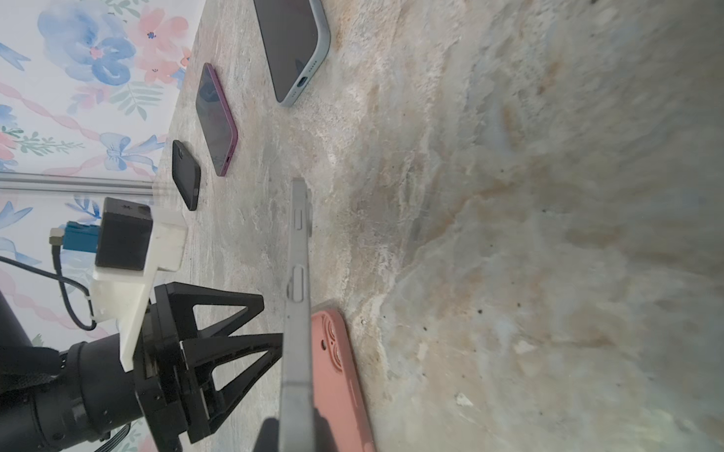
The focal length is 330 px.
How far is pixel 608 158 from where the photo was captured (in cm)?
14.3

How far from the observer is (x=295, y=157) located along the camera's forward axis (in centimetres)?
29.7

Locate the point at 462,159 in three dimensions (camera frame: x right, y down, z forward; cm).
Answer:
(4.8, -3.1, 18.3)

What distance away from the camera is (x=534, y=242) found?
6.27 inches

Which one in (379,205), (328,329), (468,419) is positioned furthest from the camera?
(328,329)

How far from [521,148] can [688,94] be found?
0.154 feet

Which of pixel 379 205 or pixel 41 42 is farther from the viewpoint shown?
pixel 41 42

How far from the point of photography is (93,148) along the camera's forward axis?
663mm

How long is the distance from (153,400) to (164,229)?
9.3cm

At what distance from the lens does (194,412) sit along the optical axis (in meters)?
0.187

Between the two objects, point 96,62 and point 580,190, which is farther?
point 96,62

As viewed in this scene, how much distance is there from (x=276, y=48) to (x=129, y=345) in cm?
26.0

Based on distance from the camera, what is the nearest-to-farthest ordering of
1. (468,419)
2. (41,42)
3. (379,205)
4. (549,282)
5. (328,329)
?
1. (549,282)
2. (468,419)
3. (379,205)
4. (328,329)
5. (41,42)

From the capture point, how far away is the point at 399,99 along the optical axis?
0.212 meters

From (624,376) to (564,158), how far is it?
78mm

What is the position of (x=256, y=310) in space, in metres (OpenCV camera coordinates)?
(-0.092, 0.069, 0.271)

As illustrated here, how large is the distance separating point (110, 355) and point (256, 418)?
0.220 m

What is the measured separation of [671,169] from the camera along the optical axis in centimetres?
13.2

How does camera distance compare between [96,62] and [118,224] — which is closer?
[118,224]

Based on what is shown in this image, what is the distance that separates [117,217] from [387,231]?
6.17 inches

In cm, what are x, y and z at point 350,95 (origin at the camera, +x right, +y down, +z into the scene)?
(-1.1, -8.5, 24.3)

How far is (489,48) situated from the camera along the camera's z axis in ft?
0.575

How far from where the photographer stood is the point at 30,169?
64.0 centimetres
